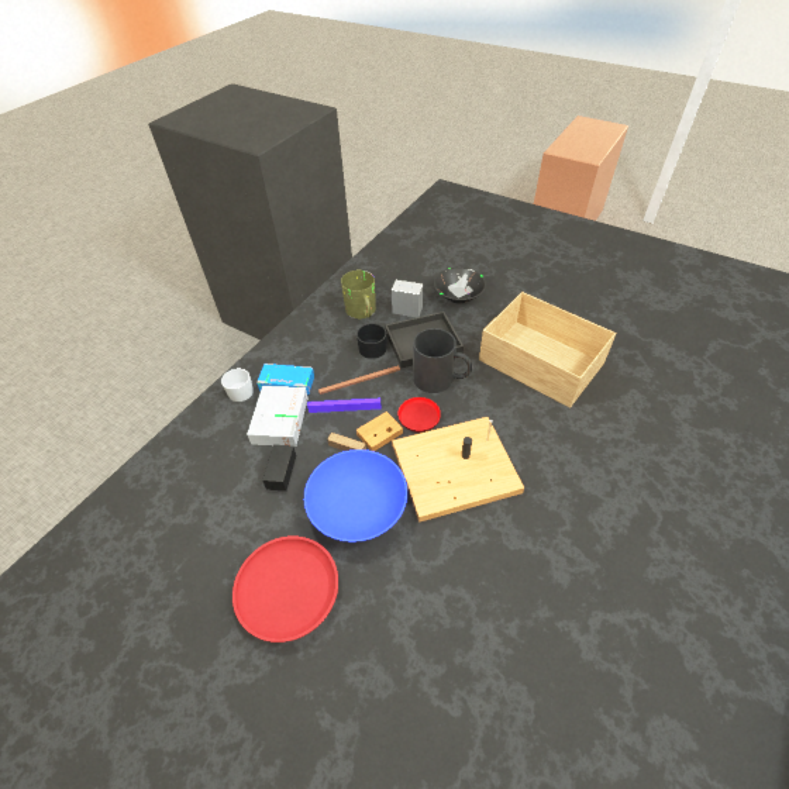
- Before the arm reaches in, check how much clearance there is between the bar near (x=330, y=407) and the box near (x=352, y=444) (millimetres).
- 65 mm
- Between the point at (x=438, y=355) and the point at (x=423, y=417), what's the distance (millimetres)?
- 147 mm
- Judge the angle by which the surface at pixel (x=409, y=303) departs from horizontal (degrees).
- 90°
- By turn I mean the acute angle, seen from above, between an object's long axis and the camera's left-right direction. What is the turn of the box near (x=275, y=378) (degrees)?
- 8°
